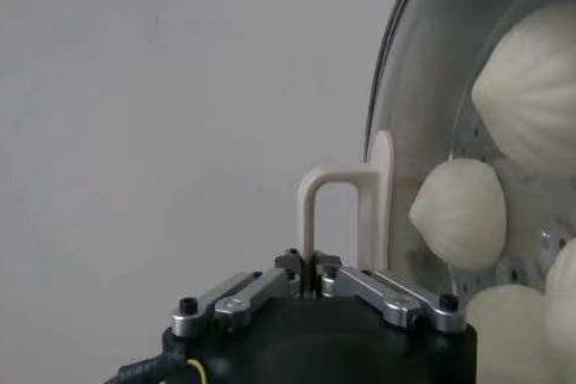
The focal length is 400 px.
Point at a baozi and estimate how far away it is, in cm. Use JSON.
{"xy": [458, 207], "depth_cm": 26.0}
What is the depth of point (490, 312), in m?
0.221
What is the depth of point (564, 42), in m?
0.203
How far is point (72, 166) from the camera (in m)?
0.532
